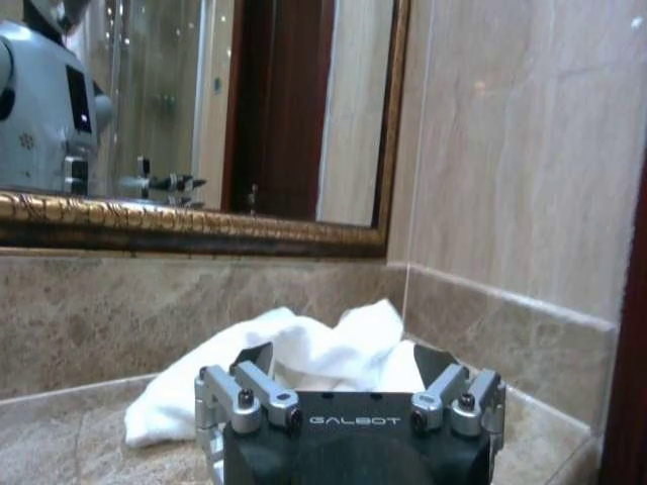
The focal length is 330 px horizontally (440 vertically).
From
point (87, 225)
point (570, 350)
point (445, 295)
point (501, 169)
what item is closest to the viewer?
point (87, 225)

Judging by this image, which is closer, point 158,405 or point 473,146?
point 158,405

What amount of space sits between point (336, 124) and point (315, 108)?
0.114m

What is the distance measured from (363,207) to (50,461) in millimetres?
710

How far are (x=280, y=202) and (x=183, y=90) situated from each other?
1.033 m

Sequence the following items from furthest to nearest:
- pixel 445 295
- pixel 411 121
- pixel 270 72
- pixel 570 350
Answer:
1. pixel 270 72
2. pixel 411 121
3. pixel 445 295
4. pixel 570 350

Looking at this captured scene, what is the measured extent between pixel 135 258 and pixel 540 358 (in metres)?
0.615

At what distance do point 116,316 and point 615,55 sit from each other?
0.756 meters

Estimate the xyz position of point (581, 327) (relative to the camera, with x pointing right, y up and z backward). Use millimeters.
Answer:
(385, -91, -495)

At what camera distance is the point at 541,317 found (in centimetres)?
53.7

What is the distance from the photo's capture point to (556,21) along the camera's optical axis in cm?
55.2

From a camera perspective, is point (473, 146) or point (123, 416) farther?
point (473, 146)

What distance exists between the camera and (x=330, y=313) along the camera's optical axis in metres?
0.621

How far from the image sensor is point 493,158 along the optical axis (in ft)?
2.052

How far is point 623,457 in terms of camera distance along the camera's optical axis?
448mm

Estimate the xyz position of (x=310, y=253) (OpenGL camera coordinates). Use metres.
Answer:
(-0.028, -0.007, -0.582)

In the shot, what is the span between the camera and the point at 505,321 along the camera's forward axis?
57.9cm

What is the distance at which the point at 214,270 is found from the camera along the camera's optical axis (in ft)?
1.599

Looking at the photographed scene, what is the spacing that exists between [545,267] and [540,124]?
0.603ft

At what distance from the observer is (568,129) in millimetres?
532

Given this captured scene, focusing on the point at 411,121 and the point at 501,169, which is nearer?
the point at 501,169

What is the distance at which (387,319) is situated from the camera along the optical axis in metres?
0.508

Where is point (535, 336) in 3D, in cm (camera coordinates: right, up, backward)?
(34.4, -11.1, -54.2)
